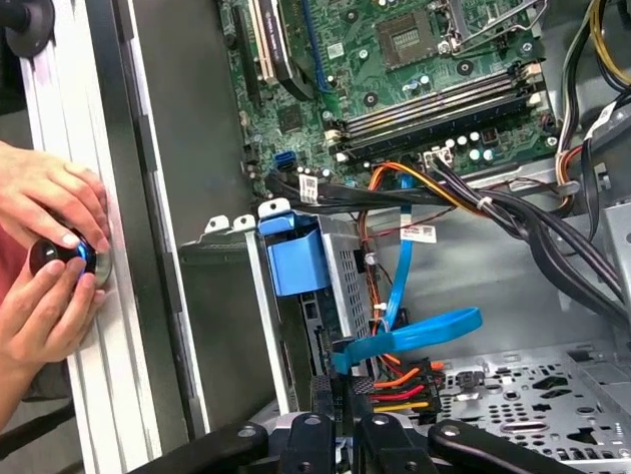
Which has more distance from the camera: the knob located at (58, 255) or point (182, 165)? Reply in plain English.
the knob located at (58, 255)

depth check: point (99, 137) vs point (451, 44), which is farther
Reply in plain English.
Farther: point (99, 137)

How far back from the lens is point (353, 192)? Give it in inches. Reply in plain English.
10.4 in.

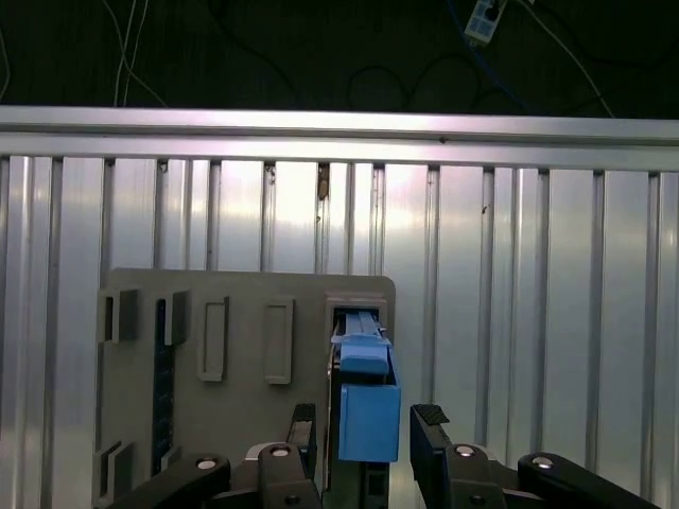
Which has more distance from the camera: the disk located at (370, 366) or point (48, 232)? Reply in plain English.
point (48, 232)

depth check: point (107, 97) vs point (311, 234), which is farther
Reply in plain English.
Farther: point (107, 97)

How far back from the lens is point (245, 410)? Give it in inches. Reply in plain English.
11.7 in.

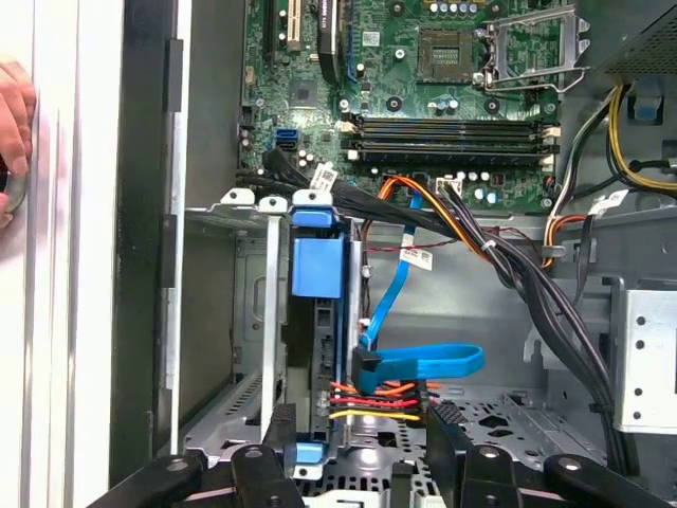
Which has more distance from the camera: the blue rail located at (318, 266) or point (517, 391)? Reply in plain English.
point (517, 391)

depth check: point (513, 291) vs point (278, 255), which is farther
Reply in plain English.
Farther: point (513, 291)

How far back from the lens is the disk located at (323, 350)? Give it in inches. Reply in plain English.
7.6 in.

